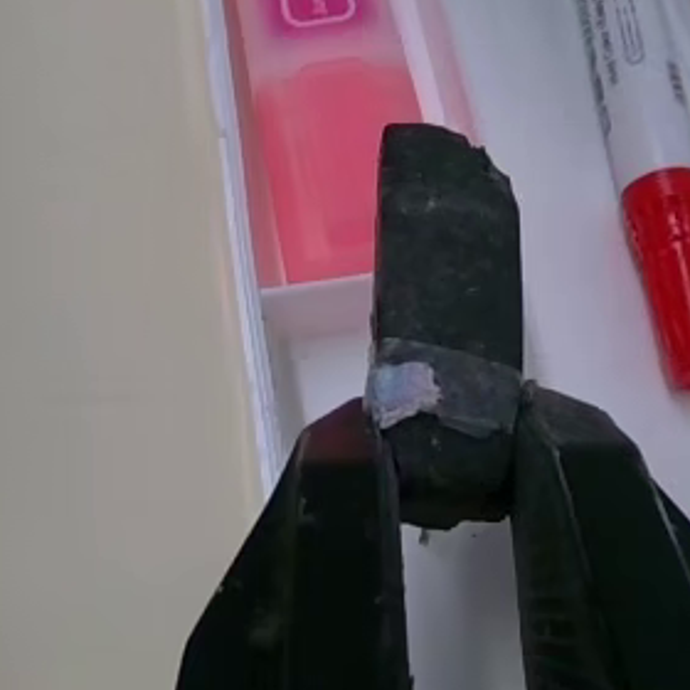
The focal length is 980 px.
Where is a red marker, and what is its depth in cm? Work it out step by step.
Pixel: (639, 92)
Edge pixels: (593, 80), (675, 61)
Size in pixels = √((675 - 593)² + (80 - 61)²) = 84 px
Real size ≈ 1.3 cm
Depth = focal length · real size / size in pixels = 980 · 1.3 / 84 = 15.2 cm
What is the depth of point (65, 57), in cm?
17.3
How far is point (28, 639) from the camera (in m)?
0.134
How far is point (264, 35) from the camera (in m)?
0.157
